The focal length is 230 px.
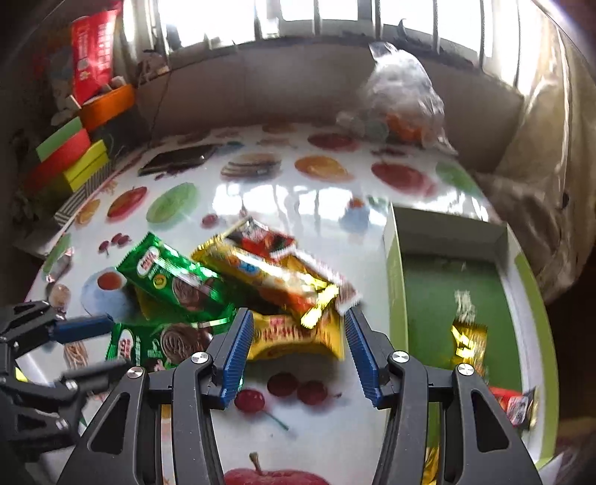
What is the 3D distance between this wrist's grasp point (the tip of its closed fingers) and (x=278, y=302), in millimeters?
27

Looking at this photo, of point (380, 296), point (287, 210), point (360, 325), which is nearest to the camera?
point (360, 325)

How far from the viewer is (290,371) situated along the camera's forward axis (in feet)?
0.46

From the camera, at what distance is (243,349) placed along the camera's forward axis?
0.09 m

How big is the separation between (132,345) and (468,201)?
42.3 cm

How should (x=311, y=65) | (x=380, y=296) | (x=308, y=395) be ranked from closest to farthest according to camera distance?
(x=308, y=395) → (x=380, y=296) → (x=311, y=65)

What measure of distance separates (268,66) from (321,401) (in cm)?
60.9

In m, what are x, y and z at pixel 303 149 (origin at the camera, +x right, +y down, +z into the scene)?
(0.011, -0.179, 0.365)

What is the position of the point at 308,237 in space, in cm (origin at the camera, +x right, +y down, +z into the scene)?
(1.0, -1.6, 22.3)

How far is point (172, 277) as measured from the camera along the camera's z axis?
0.17 metres

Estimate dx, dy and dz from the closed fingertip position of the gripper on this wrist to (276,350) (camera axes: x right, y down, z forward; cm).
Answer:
(-1.5, 2.6, 0.9)

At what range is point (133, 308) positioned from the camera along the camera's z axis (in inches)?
6.89

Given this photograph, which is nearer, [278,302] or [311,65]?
[278,302]

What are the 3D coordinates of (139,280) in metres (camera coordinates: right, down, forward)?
(-0.140, 0.024, 0.167)

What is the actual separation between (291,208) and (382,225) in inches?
4.05

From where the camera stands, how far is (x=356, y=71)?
38.5 centimetres

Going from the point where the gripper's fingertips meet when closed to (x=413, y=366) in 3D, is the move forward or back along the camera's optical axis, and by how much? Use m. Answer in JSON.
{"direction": "back", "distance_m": 0.061}

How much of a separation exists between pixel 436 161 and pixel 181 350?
1.491 feet

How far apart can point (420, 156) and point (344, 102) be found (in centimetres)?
22.6

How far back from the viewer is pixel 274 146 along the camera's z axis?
0.38 m

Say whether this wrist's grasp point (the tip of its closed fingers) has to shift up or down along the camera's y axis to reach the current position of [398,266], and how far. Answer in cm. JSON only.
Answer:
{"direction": "up", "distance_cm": 2.7}

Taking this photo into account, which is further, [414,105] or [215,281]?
[414,105]

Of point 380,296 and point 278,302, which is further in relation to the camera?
point 380,296

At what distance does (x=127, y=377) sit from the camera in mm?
57

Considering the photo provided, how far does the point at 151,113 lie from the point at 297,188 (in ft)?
1.84

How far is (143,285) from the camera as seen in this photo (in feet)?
0.55

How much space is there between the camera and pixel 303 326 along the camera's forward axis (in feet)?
0.47
